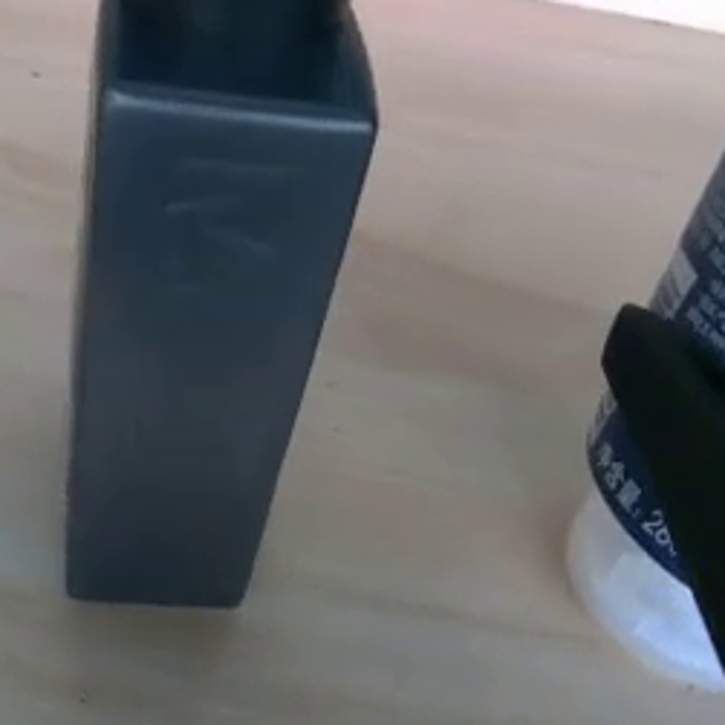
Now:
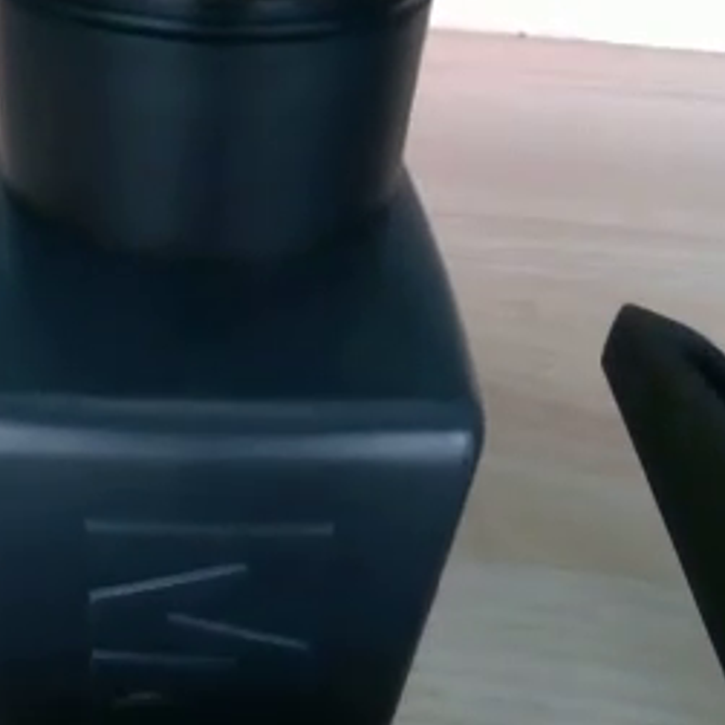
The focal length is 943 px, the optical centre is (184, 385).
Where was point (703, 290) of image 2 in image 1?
[591, 199]
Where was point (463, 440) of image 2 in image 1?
[376, 130]
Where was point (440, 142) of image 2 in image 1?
[393, 69]
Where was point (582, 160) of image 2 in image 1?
[509, 93]
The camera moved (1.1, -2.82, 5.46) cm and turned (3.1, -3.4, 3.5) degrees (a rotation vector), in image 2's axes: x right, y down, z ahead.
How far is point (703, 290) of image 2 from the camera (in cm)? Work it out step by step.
In image 1: (591, 199)
Lens distortion: small
With the camera's turn undone = (591, 199) rotated by (-3.1, 3.4, -3.5) degrees = (644, 221)
Shift in y = 221 - 290 = -69 px
Pixels from centre = 221 - 385 = -164 px
Depth = (focal length * move down - pixels from centre * move ahead) / shift = (943 * (-2.82) - (-164) * 5.46) / (-69) = (-2659.26 - (-895.44)) / (-69) = -1763.82 / (-69) = 25.6 cm
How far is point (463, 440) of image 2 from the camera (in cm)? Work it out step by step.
In image 1: (376, 130)
Lens distortion: small
With the camera's turn undone = (376, 130) rotated by (-3.1, 3.4, -3.5) degrees = (418, 168)
Shift in y = 168 - 440 = -272 px
Pixels from centre = 168 - 385 = -217 px
Depth = (focal length * move down - pixels from centre * move ahead) / shift = (943 * (-2.82) - (-217) * 5.46) / (-272) = (-2659.26 - (-1184.82)) / (-272) = -1474.44 / (-272) = 5.4 cm
